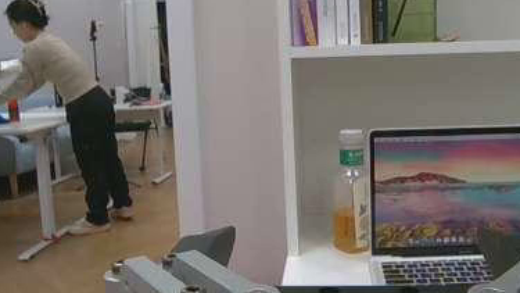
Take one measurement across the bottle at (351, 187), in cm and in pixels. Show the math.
Physical size ≈ 20.2 cm
Opposite edges: (351, 129), (351, 252)
Size in the image = 252 - 129 = 123 px
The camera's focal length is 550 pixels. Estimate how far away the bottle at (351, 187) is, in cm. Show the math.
Distance = focal length · physical size / size in the image = 550 · 20.2 / 123 = 90.3 cm
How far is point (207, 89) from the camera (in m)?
1.123
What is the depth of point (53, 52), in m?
3.134
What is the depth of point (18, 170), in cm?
425.6
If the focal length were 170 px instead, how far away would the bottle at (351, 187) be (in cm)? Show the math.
Distance = focal length · physical size / size in the image = 170 · 20.2 / 123 = 27.9 cm
